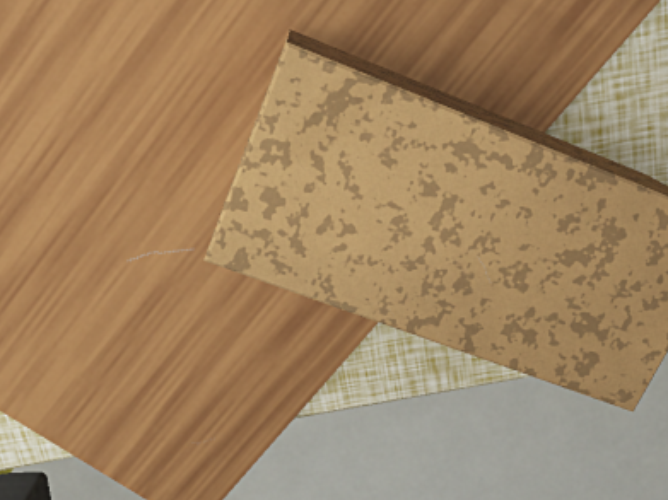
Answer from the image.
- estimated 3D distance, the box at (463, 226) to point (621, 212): 3.9 centimeters
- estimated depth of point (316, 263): 17.9 centimeters
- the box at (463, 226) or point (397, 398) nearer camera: the box at (463, 226)
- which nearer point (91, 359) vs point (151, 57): point (151, 57)
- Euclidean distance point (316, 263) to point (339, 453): 111.9 centimeters
